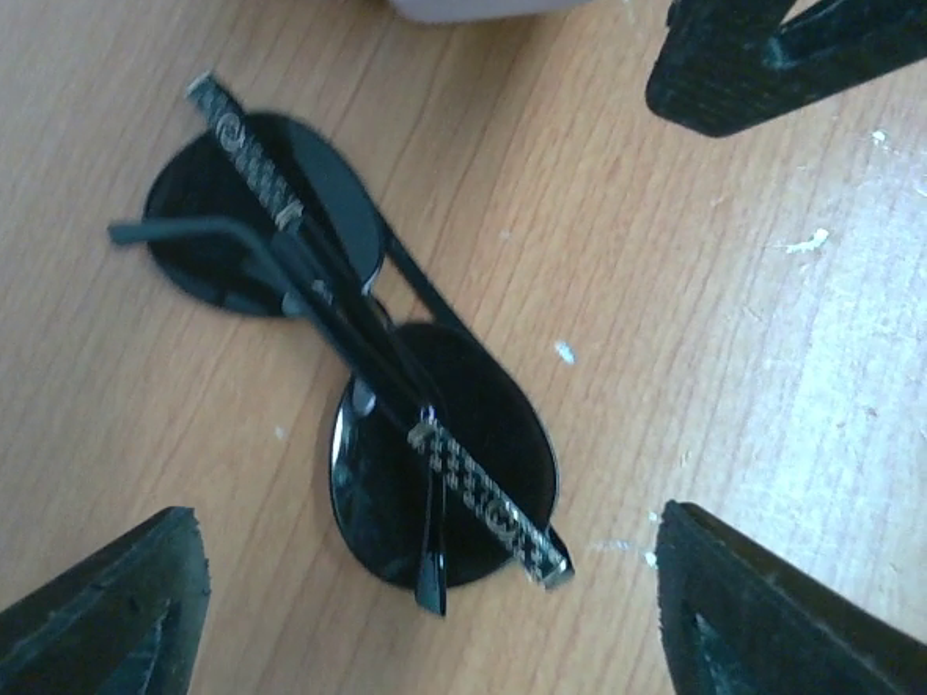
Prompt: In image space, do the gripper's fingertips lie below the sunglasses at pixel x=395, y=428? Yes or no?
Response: yes

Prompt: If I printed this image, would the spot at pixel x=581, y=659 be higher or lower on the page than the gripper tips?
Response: lower

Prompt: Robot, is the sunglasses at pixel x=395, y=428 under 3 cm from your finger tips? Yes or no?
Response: no

